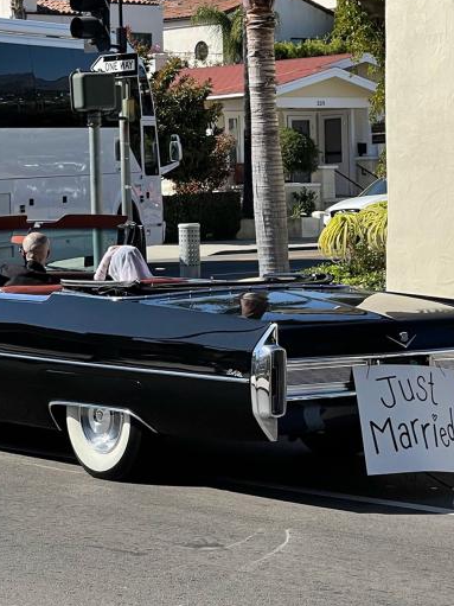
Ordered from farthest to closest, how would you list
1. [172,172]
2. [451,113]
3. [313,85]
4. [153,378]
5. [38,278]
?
[313,85]
[172,172]
[451,113]
[38,278]
[153,378]

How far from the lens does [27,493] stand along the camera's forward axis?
26.2 ft

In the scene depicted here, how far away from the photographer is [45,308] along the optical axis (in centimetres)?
831

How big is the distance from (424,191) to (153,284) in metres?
8.70

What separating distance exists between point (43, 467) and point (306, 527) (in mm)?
2104

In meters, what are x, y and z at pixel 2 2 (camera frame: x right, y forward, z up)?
(-8.69, 58.98, 11.63)

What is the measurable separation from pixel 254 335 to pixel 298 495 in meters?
1.08

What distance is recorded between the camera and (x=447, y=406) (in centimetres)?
783

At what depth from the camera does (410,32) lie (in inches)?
662

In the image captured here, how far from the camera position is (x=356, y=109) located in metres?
50.5

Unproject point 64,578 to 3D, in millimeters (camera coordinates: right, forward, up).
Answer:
(-668, 6257, -1131)

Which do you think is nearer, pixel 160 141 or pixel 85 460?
pixel 85 460

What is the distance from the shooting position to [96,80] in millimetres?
14622

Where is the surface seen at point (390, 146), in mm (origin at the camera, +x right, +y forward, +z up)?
(1845, 17244, 1765)

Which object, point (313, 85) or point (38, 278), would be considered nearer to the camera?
point (38, 278)

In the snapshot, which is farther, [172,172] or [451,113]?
[172,172]

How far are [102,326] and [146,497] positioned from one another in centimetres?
91

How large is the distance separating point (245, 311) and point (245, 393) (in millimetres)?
625

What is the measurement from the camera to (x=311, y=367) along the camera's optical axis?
7.40 m

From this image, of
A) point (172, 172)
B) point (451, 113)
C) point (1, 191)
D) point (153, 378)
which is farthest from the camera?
point (172, 172)

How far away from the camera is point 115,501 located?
776 cm

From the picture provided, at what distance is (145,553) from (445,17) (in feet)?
36.1

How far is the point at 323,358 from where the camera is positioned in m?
7.43
